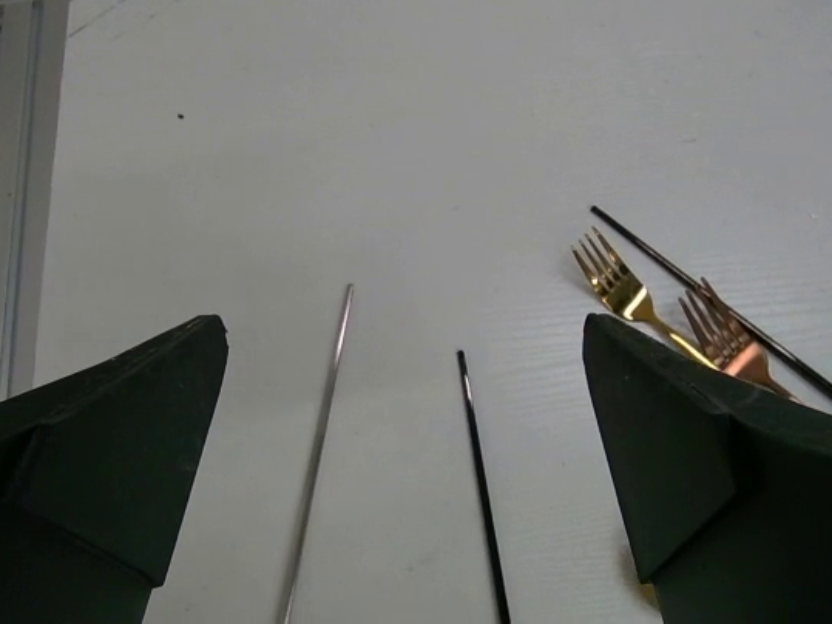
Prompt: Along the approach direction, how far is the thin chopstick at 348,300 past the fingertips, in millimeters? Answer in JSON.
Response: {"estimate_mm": 117}

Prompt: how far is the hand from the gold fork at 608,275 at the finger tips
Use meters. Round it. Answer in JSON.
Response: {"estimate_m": 0.22}

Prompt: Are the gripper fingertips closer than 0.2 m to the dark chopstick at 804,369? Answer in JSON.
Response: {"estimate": false}

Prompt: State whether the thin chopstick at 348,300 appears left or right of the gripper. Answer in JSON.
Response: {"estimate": "left"}

